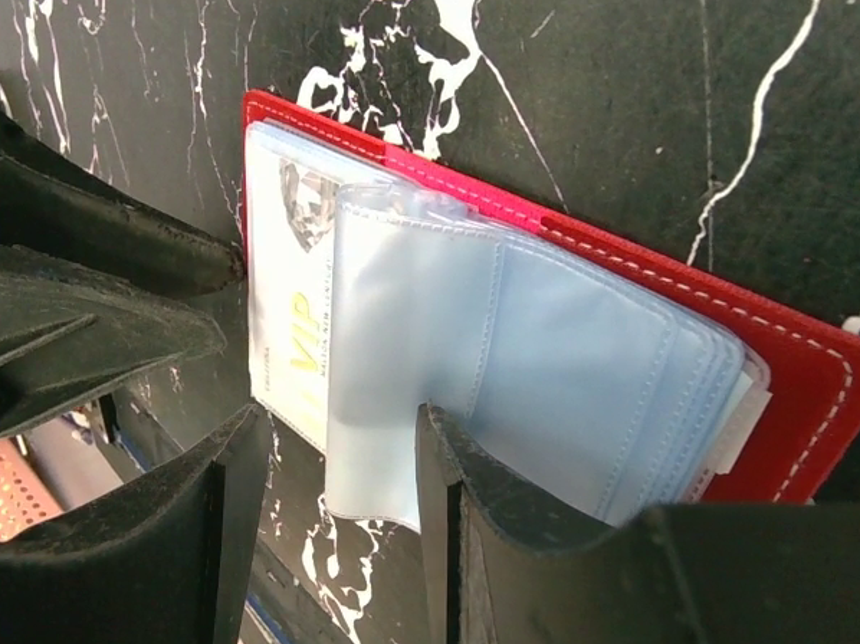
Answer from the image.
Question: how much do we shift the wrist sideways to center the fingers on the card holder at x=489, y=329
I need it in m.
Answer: right 0.032

